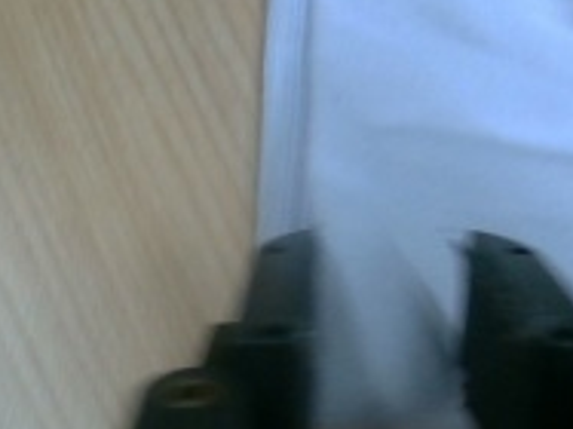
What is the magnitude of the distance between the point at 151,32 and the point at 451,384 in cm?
10.0

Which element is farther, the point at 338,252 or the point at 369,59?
the point at 369,59

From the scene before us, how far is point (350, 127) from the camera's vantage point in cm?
13.7

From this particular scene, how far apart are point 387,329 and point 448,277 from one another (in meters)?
0.02

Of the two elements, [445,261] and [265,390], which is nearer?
[265,390]

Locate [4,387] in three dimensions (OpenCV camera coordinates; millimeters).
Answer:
(-52, 32, 124)

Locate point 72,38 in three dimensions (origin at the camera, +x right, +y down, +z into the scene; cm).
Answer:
(-4.7, -3.8, 15.1)

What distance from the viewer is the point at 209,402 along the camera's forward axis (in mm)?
70

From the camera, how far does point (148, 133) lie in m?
0.14

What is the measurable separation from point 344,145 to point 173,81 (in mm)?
42

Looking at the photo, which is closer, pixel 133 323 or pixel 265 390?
pixel 265 390

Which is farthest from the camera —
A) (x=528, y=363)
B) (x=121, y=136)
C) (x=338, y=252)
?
(x=121, y=136)

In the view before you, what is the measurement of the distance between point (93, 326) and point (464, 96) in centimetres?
9.1

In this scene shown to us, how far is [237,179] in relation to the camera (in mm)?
142

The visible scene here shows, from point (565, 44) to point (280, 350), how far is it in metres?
0.12

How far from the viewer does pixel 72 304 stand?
0.428ft

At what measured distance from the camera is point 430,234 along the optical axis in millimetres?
130

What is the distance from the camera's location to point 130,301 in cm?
13.2

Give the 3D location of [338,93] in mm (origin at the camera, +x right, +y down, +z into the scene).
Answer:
(11, -25, 140)

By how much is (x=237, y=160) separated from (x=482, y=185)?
0.05 m

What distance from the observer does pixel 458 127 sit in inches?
5.56

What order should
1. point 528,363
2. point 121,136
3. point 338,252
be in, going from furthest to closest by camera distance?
point 121,136
point 338,252
point 528,363

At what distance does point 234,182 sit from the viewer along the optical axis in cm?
14.2
